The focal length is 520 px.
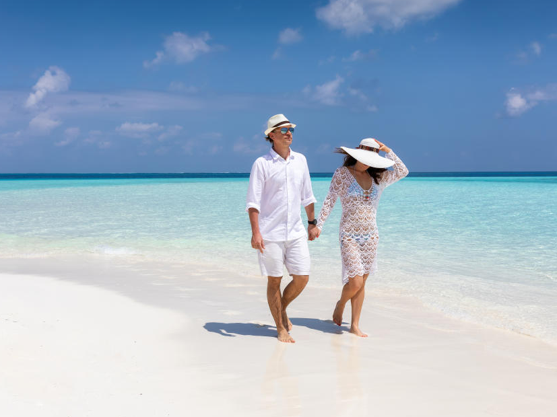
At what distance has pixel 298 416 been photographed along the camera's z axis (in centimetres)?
292

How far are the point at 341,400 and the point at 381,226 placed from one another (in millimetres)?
9814

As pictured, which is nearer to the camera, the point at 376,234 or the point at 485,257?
the point at 376,234

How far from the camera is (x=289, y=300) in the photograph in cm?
444

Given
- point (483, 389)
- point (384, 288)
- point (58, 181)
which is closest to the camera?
point (483, 389)

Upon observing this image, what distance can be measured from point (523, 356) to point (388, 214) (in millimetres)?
11588

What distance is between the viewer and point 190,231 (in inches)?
462

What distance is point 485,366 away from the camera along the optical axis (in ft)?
12.5

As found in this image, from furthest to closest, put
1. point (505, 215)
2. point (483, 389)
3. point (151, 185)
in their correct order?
1. point (151, 185)
2. point (505, 215)
3. point (483, 389)

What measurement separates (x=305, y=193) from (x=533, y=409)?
220 cm

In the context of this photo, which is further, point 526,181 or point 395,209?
point 526,181

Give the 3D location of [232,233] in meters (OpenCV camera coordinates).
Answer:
(-1.03, 0.54, 11.41)

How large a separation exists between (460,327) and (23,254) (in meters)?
7.23

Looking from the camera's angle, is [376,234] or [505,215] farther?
[505,215]

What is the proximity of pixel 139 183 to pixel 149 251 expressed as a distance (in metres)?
43.8

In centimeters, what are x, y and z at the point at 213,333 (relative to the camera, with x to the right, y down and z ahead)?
(-57, 110, 451)

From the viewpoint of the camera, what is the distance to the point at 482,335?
4603 mm

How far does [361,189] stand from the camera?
171 inches

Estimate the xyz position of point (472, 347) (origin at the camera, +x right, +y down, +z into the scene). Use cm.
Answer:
(158, 113, 428)

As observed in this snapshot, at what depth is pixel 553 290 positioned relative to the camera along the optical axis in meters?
6.25

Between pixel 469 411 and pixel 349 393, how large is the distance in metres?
0.70

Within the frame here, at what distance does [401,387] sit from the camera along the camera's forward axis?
3.37 metres

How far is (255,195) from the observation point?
4110 millimetres
